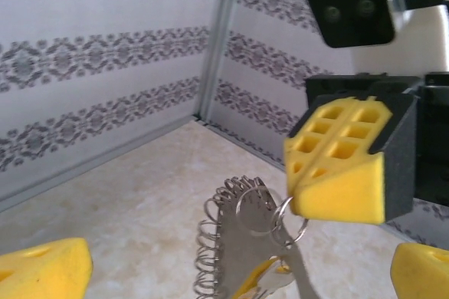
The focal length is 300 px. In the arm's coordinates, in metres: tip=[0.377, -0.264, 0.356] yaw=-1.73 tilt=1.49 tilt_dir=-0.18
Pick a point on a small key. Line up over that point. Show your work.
Small key: at (273, 279)
Where the gripper would land: below the image
Offset right in the image: about 0.027 m
Offset up in the image: about 0.026 m
Image right, in the arm's axes = (cos(yaw), sin(yaw)) = (cos(-1.73), sin(-1.73)) = (-0.159, -0.987)
Image up, in the arm's axes = (-sin(yaw), cos(yaw)) = (0.987, -0.159)
Move = offset right * image right + offset up * image up = 0.027 * (-0.159, -0.987) + 0.026 * (0.987, -0.159) = (0.021, -0.031) m
Goal = tip + move = (0.377, -0.264) + (0.021, -0.031) = (0.398, -0.295) m
Distance to move = sqrt(0.021^2 + (-0.031)^2) = 0.037 m
Already lined up (within 0.02 m)? 0.037 >= 0.02, so no
